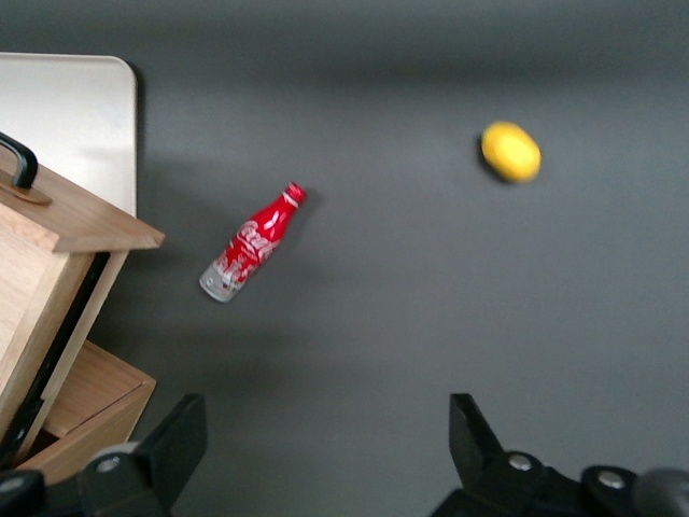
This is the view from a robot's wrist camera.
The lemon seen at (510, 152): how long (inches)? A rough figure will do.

around 4in

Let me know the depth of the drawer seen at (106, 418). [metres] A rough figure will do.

around 0.53m

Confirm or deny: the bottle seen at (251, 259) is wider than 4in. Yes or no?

no

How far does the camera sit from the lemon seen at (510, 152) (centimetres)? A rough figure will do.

around 52cm

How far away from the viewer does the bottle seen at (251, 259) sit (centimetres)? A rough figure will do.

around 56cm

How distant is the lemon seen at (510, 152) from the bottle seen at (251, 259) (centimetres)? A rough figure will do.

around 37cm

